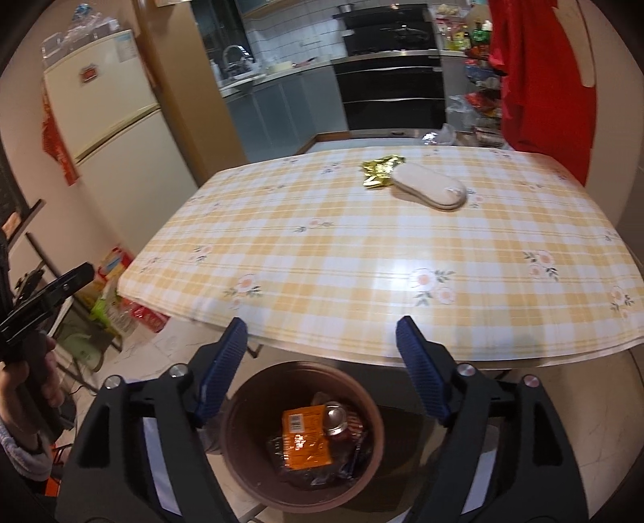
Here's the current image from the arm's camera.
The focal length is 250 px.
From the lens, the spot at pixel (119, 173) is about 72.8 centimetres away.
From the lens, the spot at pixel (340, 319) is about 30.1 centimetres away.
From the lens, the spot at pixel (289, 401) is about 42.2 centimetres away.
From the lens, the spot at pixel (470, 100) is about 108.8 centimetres away.
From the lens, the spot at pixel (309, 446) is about 33.0 centimetres away.
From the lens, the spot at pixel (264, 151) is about 159.0 centimetres away.
